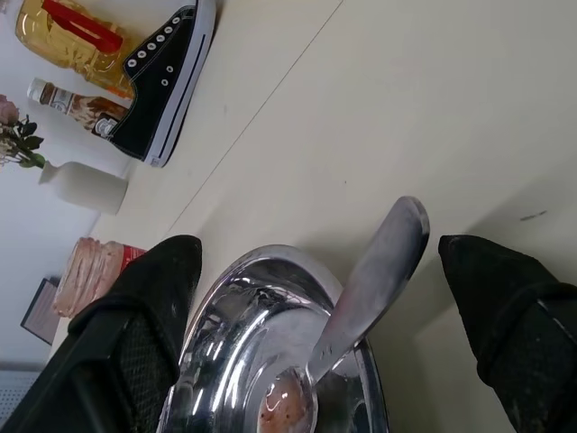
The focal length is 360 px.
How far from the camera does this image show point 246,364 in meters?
0.174

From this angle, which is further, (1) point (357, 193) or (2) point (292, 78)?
(2) point (292, 78)

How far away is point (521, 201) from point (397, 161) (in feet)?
0.168

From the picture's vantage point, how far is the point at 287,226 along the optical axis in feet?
0.629

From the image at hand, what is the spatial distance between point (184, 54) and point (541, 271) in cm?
49.8

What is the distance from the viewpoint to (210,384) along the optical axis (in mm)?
180

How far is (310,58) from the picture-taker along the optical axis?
0.240 meters

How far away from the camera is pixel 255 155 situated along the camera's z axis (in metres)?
0.258

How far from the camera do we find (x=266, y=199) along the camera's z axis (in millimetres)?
222

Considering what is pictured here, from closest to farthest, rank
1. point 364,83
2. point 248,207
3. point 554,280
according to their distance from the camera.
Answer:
1. point 554,280
2. point 364,83
3. point 248,207

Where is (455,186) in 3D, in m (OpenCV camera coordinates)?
(0.056, -0.010, 0.116)

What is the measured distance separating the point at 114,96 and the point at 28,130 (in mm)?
160

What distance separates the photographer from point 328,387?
0.418ft

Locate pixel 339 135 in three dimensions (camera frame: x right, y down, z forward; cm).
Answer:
(2.8, -4.1, 18.1)

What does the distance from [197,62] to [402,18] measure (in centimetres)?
37.2

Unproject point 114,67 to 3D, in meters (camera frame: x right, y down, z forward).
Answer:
(-0.254, -0.222, 0.528)

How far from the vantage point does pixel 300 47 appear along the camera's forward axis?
10.16 inches

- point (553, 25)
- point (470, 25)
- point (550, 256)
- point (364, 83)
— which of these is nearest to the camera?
point (550, 256)

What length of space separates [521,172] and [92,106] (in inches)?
24.35

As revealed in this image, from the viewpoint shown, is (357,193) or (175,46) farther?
(175,46)

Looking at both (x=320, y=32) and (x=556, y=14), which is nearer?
(x=556, y=14)

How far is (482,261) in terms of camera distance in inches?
3.15

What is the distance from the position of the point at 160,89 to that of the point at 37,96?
0.240 m
